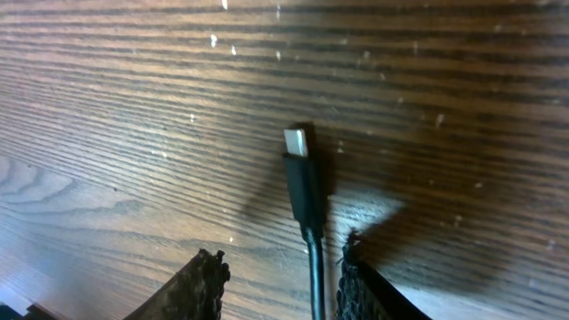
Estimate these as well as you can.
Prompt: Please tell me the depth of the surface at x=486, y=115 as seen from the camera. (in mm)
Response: 61

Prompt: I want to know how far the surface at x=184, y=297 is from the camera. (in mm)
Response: 65

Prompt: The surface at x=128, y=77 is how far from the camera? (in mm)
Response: 104

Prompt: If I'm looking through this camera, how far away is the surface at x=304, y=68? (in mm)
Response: 74

